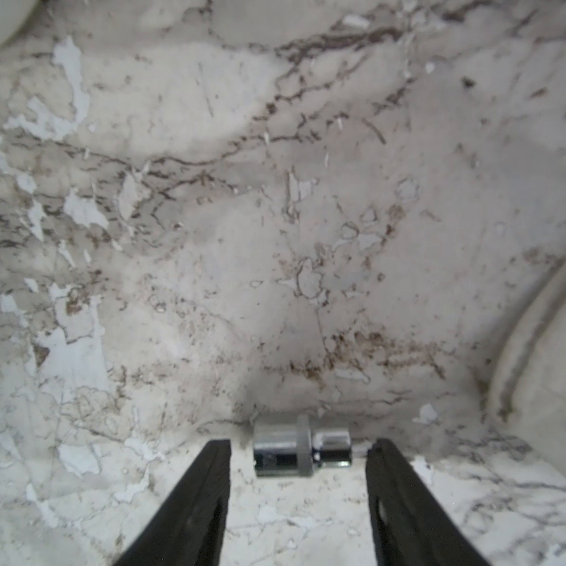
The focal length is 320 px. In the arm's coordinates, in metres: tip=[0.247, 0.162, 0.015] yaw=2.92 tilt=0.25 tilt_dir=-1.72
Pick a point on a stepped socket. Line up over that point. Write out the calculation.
Stepped socket: pixel (299, 453)
Spot straight below the gripper: (291, 462)
Error right in the picture ≈ 0.002 m
Error up in the picture ≈ 0.004 m
Picture right, in the arm's axes = (cos(yaw), sin(yaw)) = (cos(2.92), sin(2.92)) = (-0.976, 0.220)
Picture up, in the arm's axes = (-sin(yaw), cos(yaw)) = (-0.220, -0.976)
Move = error right × picture right + error up × picture up = 0.002 × (-0.976, 0.220) + 0.004 × (-0.220, -0.976) = (-0.003, -0.003) m
New position = tip + move = (0.247, 0.162) + (-0.003, -0.003) = (0.244, 0.159) m
Distance to move = √((-0.003)² + (-0.003)²) = 0.004 m
Lined up already (within 0.02 m)? 0.004 < 0.02, so yes
